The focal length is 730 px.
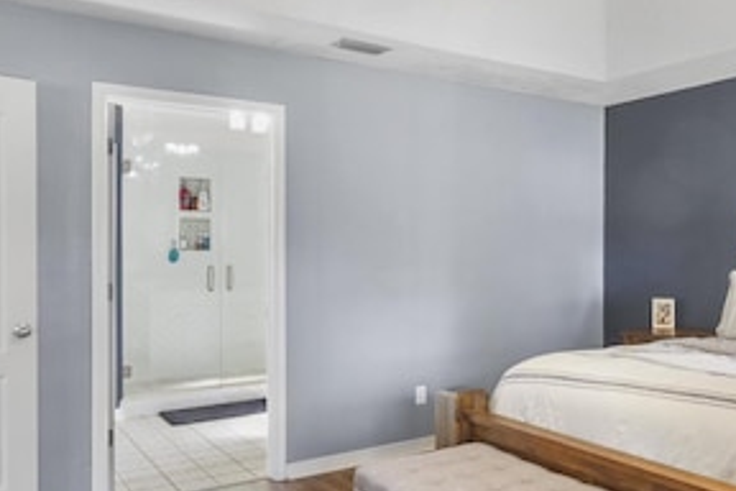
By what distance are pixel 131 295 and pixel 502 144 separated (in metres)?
3.47

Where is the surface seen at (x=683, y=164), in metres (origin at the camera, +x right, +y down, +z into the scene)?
(2.15, -0.55, 4.65)

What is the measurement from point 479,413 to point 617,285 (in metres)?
2.70

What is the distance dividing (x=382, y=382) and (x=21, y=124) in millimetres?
2253

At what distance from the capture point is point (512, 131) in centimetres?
489

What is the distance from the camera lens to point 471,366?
478cm

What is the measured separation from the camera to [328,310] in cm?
432

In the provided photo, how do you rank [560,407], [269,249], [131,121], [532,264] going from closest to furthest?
[560,407] < [269,249] < [532,264] < [131,121]

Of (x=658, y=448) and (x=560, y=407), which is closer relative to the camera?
(x=658, y=448)

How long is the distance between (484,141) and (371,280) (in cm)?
120

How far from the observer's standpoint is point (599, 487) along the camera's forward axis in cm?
226

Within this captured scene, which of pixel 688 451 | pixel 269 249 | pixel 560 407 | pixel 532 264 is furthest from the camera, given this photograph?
pixel 532 264

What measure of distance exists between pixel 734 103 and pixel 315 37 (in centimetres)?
261

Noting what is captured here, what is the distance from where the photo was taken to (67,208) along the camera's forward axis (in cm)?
376

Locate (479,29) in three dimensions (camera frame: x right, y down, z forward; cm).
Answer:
(64, -121, 404)

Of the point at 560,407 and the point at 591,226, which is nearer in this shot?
the point at 560,407

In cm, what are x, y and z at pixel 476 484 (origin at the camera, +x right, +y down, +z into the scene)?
(36, 76, 233)

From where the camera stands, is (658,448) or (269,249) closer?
(658,448)

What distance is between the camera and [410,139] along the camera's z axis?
4.55 meters

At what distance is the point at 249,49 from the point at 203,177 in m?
2.83

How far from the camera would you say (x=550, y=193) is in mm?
5079

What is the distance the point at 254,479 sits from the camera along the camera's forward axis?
4250 millimetres

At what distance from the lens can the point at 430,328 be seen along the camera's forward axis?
15.2 ft
